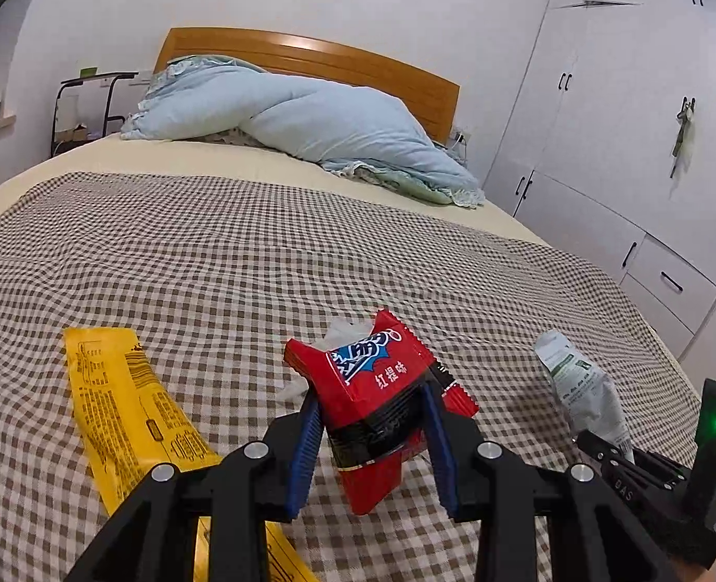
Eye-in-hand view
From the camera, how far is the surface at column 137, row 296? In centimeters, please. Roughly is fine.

Approx. 24 cm.

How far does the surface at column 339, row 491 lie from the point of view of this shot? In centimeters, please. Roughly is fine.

Approx. 16 cm.

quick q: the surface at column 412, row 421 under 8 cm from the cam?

No.

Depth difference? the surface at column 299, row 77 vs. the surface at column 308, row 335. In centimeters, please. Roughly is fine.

Approx. 78 cm.

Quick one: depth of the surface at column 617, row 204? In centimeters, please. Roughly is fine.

Approx. 103 cm.

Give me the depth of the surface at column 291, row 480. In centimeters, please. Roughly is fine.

Approx. 7 cm.

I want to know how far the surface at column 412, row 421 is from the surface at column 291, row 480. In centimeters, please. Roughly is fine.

Approx. 5 cm.

